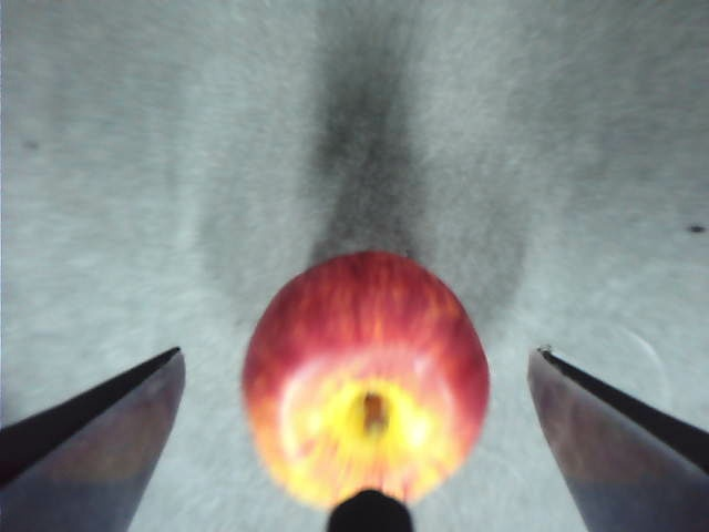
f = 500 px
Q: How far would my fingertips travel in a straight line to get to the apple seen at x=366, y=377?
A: roughly 0.012 metres
